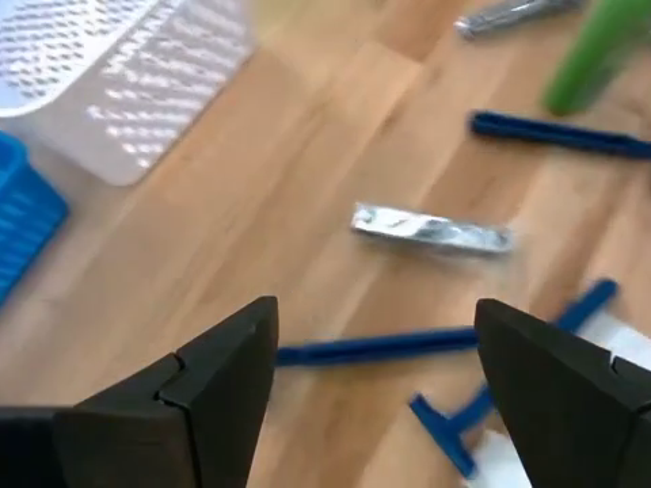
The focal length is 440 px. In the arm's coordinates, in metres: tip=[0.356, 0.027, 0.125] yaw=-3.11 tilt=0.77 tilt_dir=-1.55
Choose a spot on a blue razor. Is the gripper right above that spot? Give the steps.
Blue razor: pixel (375, 349)
Where the gripper would land: (356, 382)
Error right in the image ≈ 0.008 m
Error up in the image ≈ 0.014 m
Image right, in the arm's axes = (cos(yaw), sin(yaw)) = (cos(-3.11), sin(-3.11)) = (-1.000, -0.032)
Image up, in the arm's axes = (-sin(yaw), cos(yaw)) = (0.032, -1.000)
Move = error right × image right + error up × image up = 0.008 × (-1.000, -0.032) + 0.014 × (0.032, -1.000) = (-0.008, -0.014) m
Goal = tip + move = (0.356, 0.027) + (-0.008, -0.014) = (0.348, 0.013) m
Length of the move = √((-0.008)² + (-0.014)²) = 0.016 m
Lined up (within 0.02 m)? 0.016 < 0.02, so yes
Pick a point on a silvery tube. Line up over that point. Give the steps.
Silvery tube: pixel (431, 232)
Where the gripper would land: (356, 382)
Error right in the image ≈ 0.037 m
Error up in the image ≈ 0.070 m
Image right, in the arm's axes = (cos(yaw), sin(yaw)) = (cos(-3.11), sin(-3.11)) = (-1.000, -0.032)
Image up, in the arm's axes = (-sin(yaw), cos(yaw)) = (0.032, -1.000)
Move = error right × image right + error up × image up = 0.037 × (-1.000, -0.032) + 0.070 × (0.032, -1.000) = (-0.035, -0.071) m
Goal = tip + move = (0.356, 0.027) + (-0.035, -0.071) = (0.321, -0.044) m
Length of the move = √((-0.035)² + (-0.071)²) = 0.079 m
Lined up before moving (within 0.02 m)? 0.079 ≥ 0.02, so no
